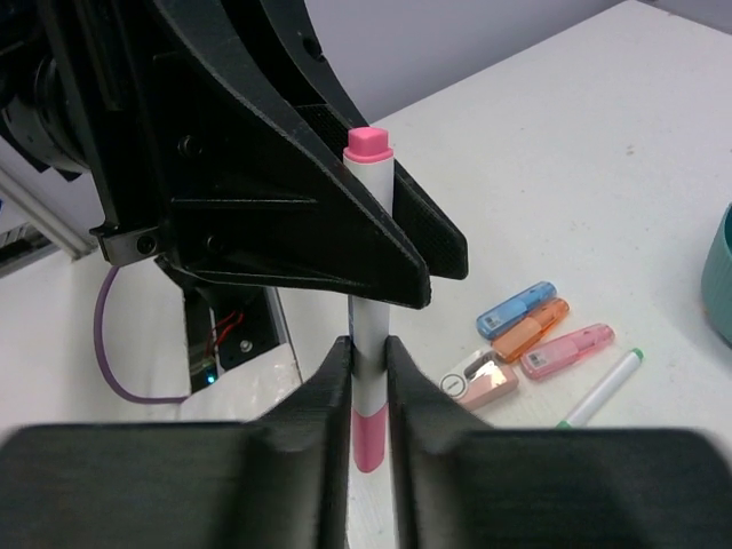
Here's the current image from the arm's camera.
Query: If you edit the photo so the pink cap at (368, 144) and the green-capped pen at (603, 390) trade places, would the pink cap at (368, 144) then be on the left or right of the green-capped pen at (603, 390)?
Result: right
Query: Suppose wrapping paper unrolled sideways across the frame reached the orange marker at (532, 329) first and the pink cap at (368, 144) second. Which edge, right or left, did it start at?
Result: right
Query: To drag the green-capped pen at (603, 390) away from the centre of the photo, which way should it be pulled, right or left?
Result: right
